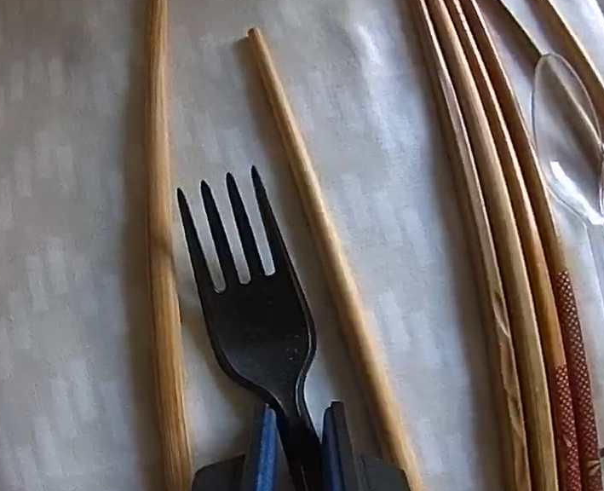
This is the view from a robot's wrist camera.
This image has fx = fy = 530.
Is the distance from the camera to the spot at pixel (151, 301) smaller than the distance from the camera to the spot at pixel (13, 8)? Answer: Yes
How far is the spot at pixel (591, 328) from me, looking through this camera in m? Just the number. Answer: 0.140
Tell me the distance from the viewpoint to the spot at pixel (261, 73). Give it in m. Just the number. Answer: 0.150
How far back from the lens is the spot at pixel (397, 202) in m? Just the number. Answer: 0.144
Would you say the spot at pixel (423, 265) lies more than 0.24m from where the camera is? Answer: No
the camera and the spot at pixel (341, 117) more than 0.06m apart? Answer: Yes
